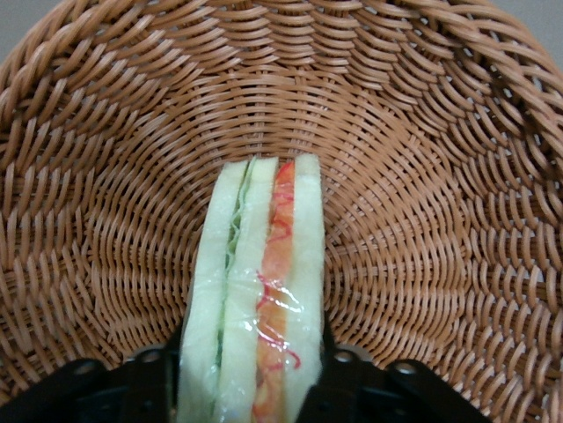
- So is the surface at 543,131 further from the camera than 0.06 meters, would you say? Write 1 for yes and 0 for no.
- 1
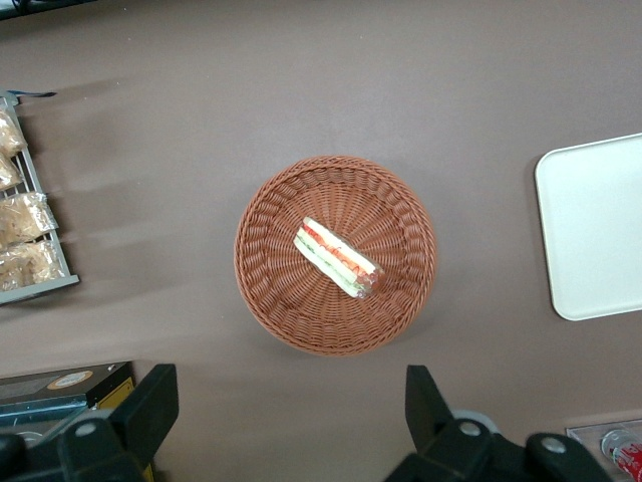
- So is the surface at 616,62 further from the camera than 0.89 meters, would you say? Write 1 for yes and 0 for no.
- 0
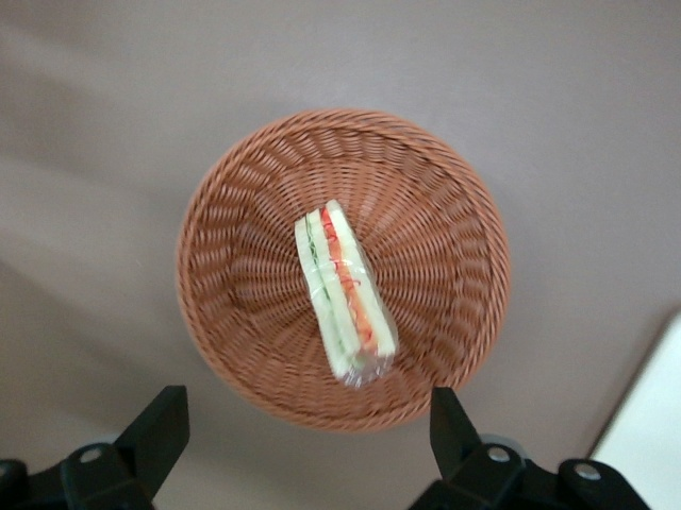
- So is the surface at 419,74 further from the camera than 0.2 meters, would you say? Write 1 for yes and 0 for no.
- 1
